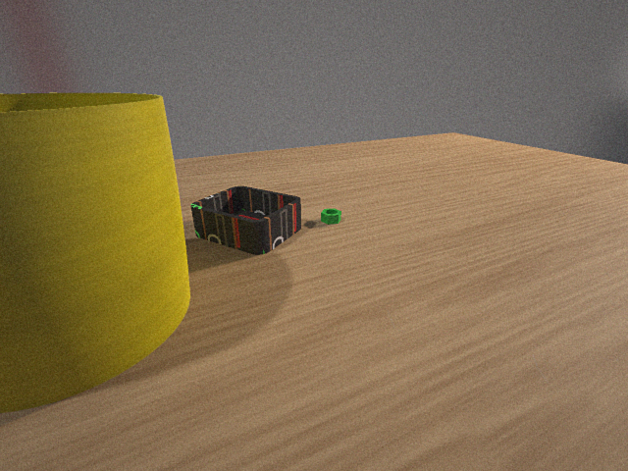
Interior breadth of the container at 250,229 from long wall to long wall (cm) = 5 centimetres
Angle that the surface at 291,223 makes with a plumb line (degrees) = 0°
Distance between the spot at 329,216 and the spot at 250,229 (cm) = 8 centimetres
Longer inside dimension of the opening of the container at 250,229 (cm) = 6 centimetres
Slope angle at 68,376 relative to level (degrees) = 85°
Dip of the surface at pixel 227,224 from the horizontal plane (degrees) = 90°
